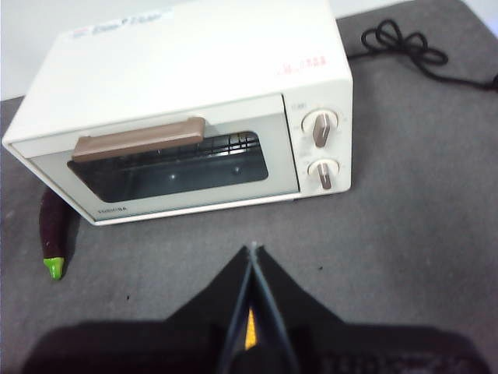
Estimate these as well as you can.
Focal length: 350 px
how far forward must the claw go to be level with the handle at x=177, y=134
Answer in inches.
Approx. 8.4in.

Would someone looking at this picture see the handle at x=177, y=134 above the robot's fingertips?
Yes.

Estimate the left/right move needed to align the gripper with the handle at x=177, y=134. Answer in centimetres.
7.4cm left, approximately.

